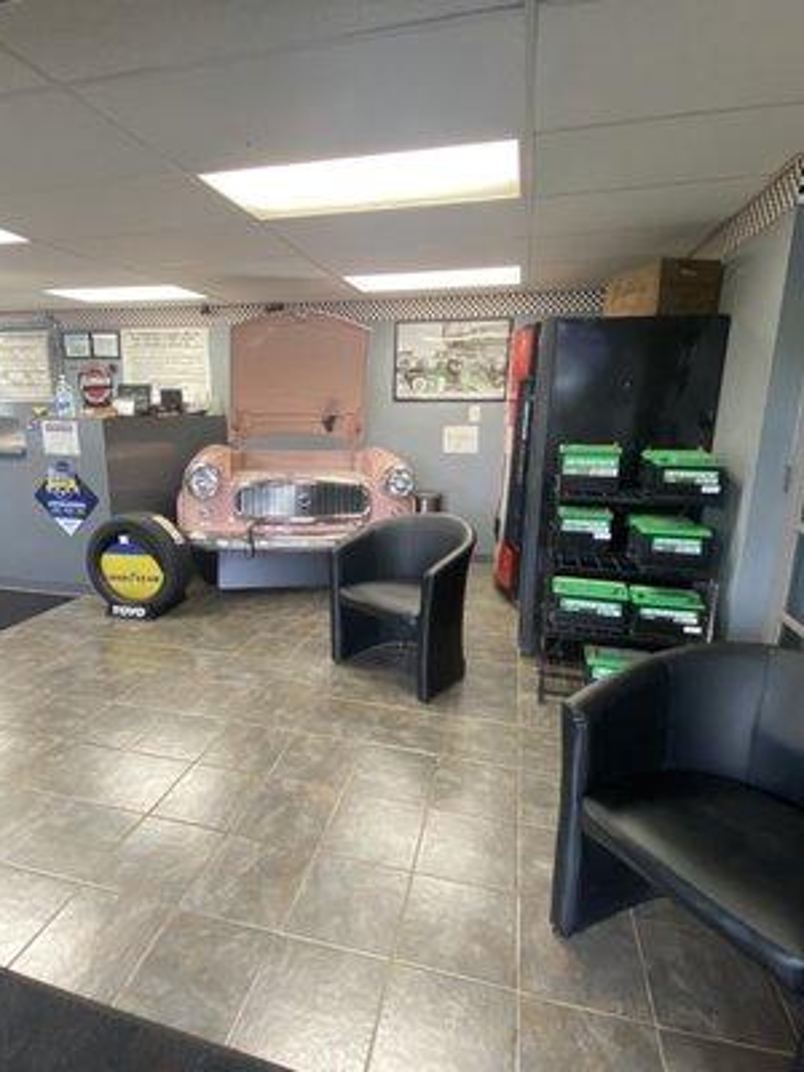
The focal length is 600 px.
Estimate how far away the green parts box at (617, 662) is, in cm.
262.1
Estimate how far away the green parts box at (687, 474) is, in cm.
248.6
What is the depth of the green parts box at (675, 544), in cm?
246.5
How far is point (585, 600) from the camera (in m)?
2.559
